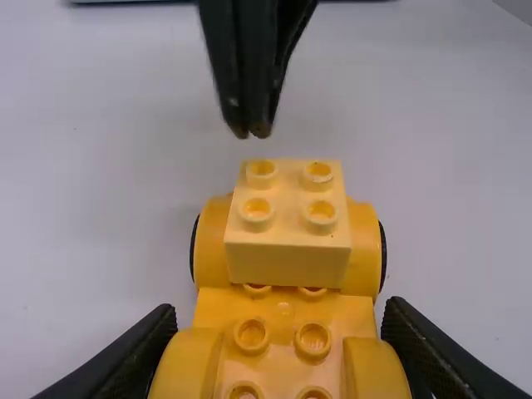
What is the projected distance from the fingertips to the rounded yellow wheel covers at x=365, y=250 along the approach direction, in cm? 0.8 cm
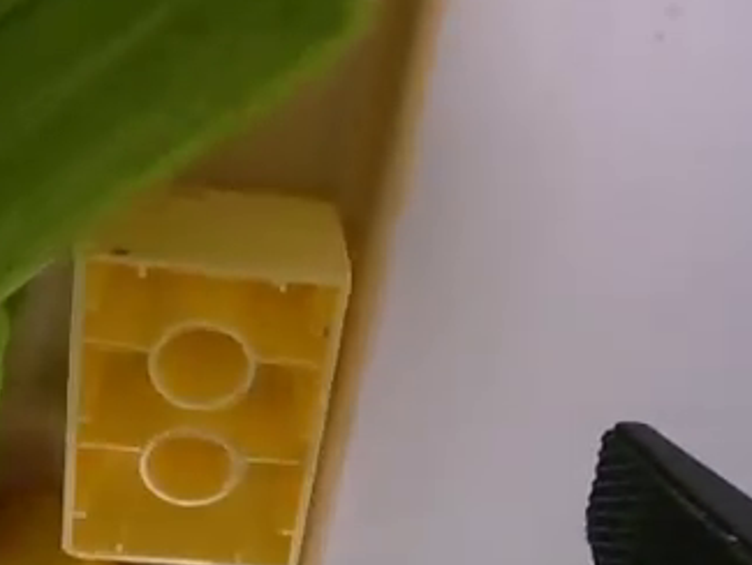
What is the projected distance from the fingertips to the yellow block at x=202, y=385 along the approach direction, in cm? 2.2 cm
